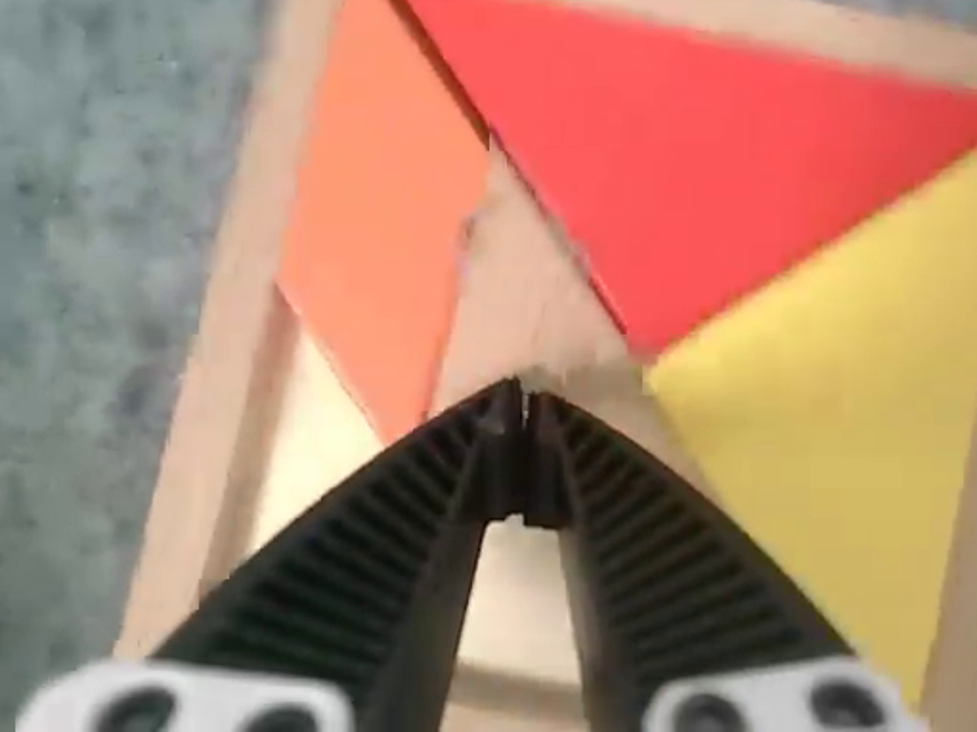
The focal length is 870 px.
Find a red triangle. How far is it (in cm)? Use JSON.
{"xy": [702, 178], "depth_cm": 13.4}
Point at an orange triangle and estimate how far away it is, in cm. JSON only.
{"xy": [385, 236], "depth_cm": 13.3}
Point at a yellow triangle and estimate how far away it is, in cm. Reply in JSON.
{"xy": [870, 425], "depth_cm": 13.0}
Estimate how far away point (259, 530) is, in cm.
13.2
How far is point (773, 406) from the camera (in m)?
0.130
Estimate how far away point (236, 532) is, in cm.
13.0
